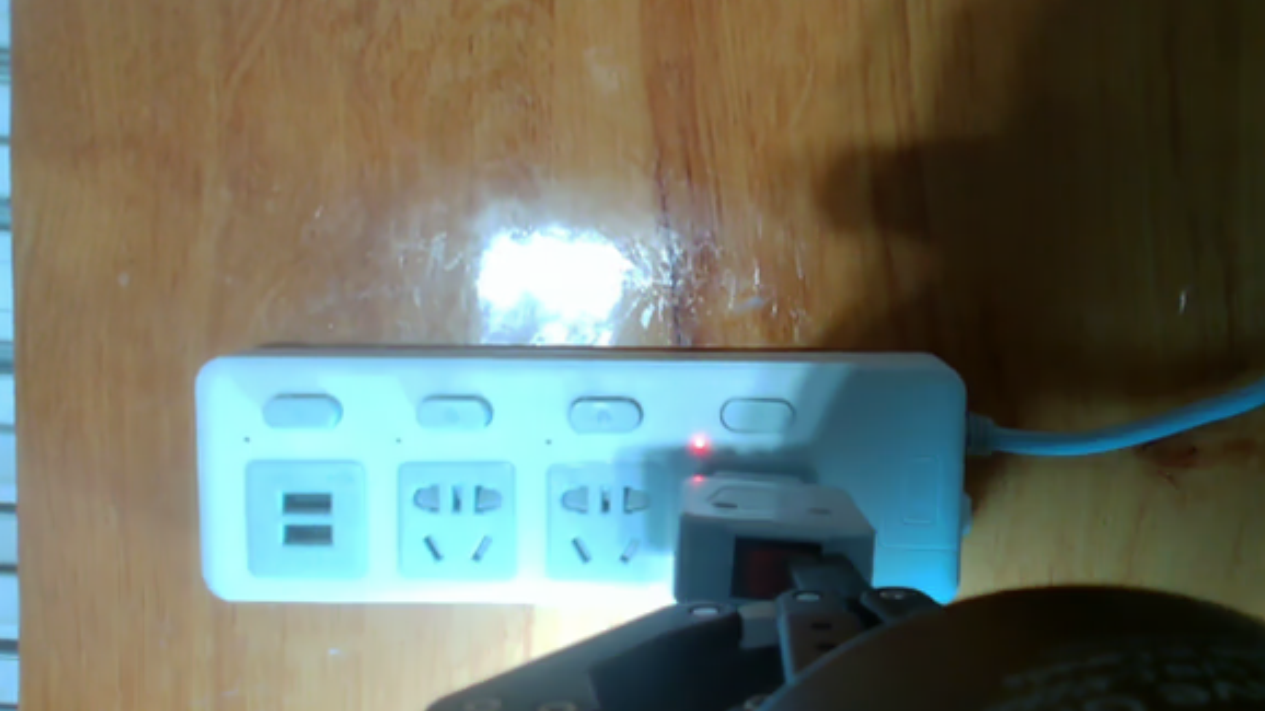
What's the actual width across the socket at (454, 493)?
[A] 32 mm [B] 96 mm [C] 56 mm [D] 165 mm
A

